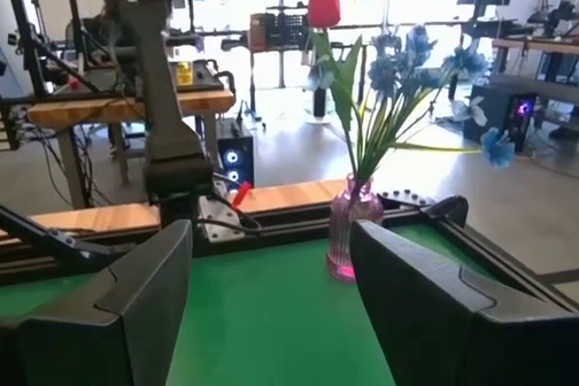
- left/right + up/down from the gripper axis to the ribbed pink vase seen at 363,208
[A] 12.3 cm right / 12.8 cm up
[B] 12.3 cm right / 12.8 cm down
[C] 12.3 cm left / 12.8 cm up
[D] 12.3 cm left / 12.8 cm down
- [B] 12.3 cm right / 12.8 cm down
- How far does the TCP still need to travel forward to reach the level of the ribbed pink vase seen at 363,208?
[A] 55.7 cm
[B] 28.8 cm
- [B] 28.8 cm
